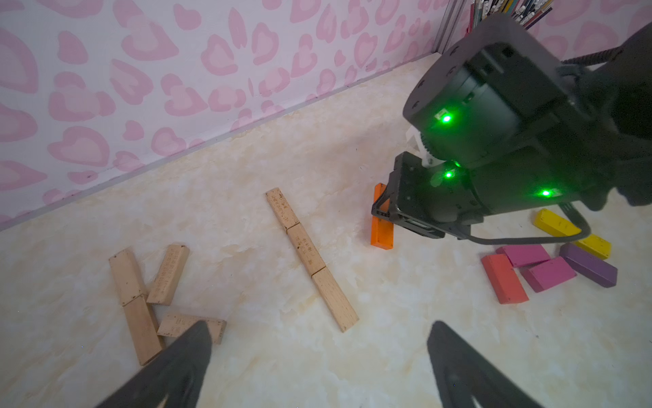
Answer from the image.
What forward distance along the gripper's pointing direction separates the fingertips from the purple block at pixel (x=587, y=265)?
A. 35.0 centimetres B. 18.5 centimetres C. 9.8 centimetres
B. 18.5 centimetres

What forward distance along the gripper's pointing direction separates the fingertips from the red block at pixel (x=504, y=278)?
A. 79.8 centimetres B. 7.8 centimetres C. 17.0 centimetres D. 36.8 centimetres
C. 17.0 centimetres

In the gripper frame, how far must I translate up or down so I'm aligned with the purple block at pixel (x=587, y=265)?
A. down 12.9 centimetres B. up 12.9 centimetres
A. down 12.9 centimetres

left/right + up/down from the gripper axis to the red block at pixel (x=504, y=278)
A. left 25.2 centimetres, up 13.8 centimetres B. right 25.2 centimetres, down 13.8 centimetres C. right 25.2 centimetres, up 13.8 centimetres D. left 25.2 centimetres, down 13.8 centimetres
B. right 25.2 centimetres, down 13.8 centimetres

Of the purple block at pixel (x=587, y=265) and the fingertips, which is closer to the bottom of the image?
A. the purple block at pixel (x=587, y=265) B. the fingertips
B. the fingertips

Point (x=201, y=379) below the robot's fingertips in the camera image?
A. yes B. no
A. yes

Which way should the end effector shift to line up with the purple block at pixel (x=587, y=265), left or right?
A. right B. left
A. right

